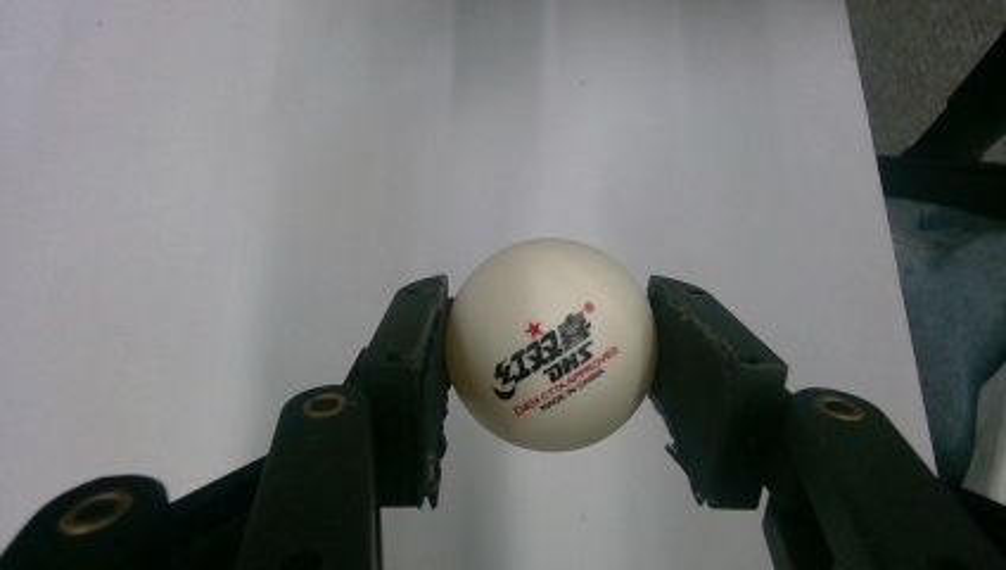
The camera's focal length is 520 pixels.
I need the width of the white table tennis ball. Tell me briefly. The span of the white table tennis ball from edge to edge is 37 mm.
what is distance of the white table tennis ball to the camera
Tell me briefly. The white table tennis ball has a depth from the camera of 82 mm.
